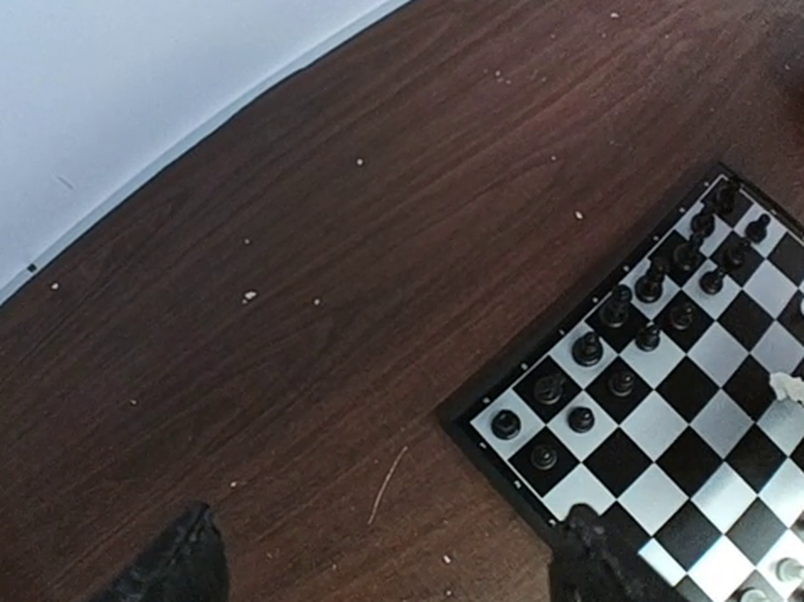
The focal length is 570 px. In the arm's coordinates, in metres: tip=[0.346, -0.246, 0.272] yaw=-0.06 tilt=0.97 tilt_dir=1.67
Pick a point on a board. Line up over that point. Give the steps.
Board: pixel (703, 469)
Spot straight below the gripper: (481, 539)
Gap right in the image ≈ 0.137 m
Gap up in the image ≈ 0.027 m
Image right, in the arm's axes = (cos(yaw), sin(yaw)) = (cos(-0.06), sin(-0.06)) = (0.998, -0.060)
Image up, in the arm's axes = (-sin(yaw), cos(yaw)) = (0.060, 0.998)
Move = gap right × image right + gap up × image up = 0.137 × (0.998, -0.060) + 0.027 × (0.060, 0.998) = (0.138, 0.019) m
Target = tip + move = (0.346, -0.246) + (0.138, 0.019) = (0.484, -0.227) m
Distance to move = √(0.138² + 0.019²) = 0.139 m
Lined up before moving (within 0.02 m)? 0.139 ≥ 0.02, so no
